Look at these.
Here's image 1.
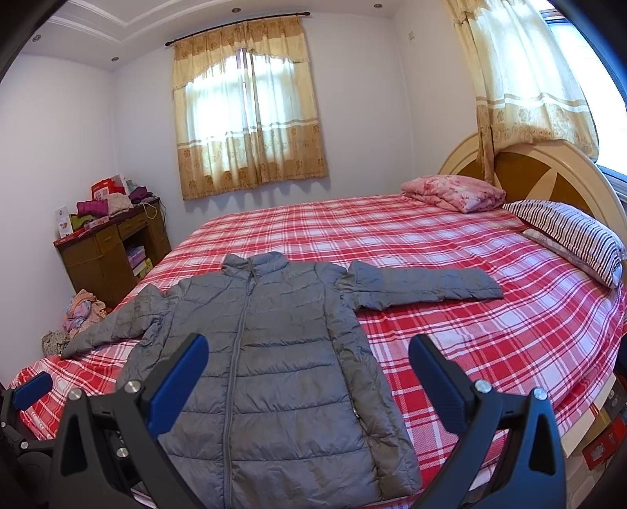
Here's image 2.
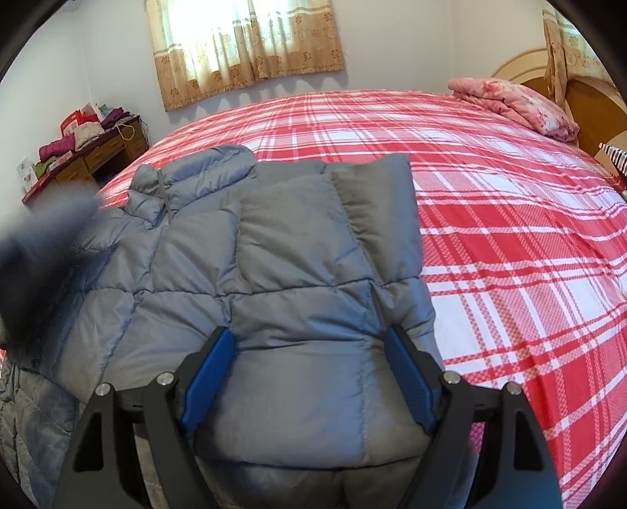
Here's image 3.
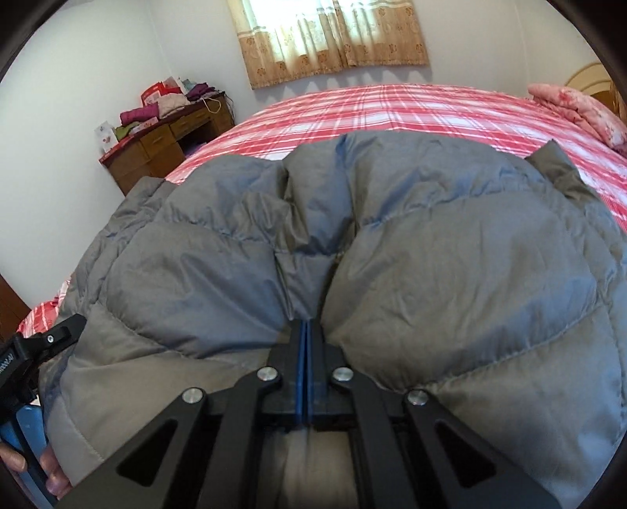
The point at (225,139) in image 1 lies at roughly two hundred three centimetres from the camera.
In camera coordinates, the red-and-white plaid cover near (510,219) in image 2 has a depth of seventeen centimetres.
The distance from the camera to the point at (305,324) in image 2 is eleven centimetres.
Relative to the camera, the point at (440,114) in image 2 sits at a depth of forty-six centimetres.
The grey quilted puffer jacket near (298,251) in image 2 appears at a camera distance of thirteen centimetres.
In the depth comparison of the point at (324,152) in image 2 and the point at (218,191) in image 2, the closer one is the point at (218,191) in image 2.
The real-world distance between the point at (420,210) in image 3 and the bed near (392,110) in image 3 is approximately forty-eight centimetres.
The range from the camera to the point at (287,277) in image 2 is twelve centimetres.
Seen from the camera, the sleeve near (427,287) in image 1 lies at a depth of fifty centimetres.
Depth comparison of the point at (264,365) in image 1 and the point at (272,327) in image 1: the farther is the point at (272,327) in image 1.
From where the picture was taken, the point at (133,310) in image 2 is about thirteen centimetres away.
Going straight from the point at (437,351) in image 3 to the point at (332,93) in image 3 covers one hundred ten centimetres.
